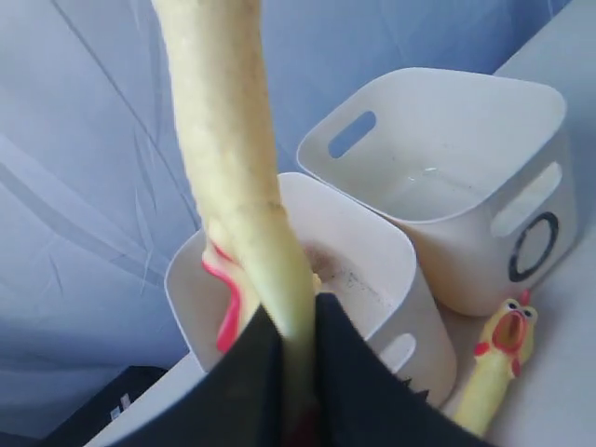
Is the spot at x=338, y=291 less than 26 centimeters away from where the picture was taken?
no

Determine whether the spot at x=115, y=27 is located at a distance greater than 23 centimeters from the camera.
yes

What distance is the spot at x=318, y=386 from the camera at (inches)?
Estimated at 3.9 inches.

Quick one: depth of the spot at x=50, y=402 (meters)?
Close to 0.828 meters.

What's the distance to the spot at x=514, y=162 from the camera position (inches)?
Estimated at 18.9 inches.

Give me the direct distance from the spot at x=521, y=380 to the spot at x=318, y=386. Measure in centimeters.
My estimate is 34.5 centimeters.

